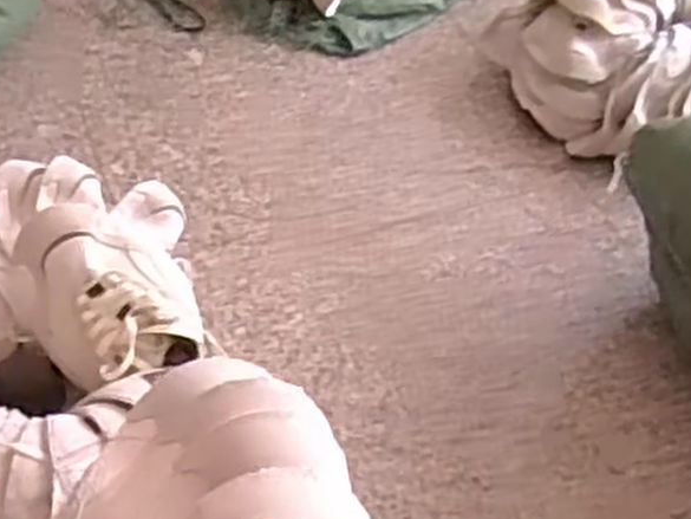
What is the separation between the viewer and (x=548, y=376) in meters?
1.13

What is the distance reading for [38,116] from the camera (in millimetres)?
1308

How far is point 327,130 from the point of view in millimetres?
1372

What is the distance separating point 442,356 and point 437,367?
0.02m

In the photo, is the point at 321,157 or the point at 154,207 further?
the point at 321,157

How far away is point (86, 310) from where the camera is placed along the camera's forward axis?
31.64 inches

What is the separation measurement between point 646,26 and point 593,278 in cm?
40.3

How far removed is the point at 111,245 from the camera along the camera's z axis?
82.1 cm

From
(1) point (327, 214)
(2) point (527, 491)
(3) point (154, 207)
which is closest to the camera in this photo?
(3) point (154, 207)

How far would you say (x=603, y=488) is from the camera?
104.1 centimetres

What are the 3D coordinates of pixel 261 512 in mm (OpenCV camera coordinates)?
(-31, 95, 349)

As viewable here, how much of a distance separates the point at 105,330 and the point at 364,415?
1.204ft

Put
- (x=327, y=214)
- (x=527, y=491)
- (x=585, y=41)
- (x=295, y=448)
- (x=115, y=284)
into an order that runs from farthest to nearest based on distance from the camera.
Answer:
(x=585, y=41) → (x=327, y=214) → (x=527, y=491) → (x=115, y=284) → (x=295, y=448)

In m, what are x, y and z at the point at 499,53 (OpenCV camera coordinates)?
(0.220, -0.300, 1.452)

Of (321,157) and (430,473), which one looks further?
(321,157)

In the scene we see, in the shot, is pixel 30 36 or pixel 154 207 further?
pixel 30 36

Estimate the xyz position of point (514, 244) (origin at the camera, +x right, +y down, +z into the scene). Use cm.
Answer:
(21.2, -1.8, 125.4)

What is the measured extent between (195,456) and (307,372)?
707 mm

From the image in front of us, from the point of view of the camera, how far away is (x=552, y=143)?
1.39m

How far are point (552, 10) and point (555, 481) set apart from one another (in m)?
0.71

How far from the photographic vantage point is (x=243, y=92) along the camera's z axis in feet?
4.60

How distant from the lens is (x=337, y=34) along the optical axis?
1479 mm

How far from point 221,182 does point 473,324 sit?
382mm
